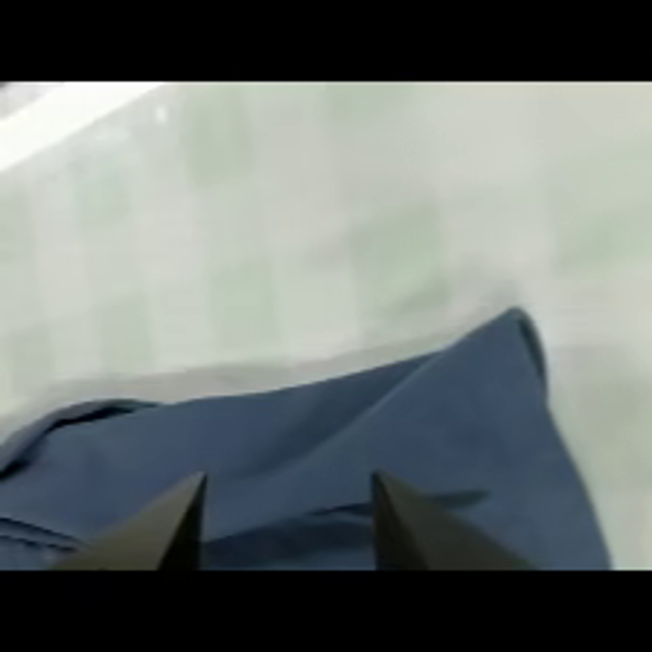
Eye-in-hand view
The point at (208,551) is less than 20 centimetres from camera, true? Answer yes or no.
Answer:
No.
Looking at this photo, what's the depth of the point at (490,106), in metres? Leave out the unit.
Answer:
0.241
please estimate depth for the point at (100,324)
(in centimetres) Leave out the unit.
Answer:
36.1
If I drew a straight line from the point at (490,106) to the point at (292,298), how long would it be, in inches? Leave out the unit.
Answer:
4.3
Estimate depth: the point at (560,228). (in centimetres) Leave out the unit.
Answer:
23.5
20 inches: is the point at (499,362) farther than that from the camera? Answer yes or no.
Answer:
No.
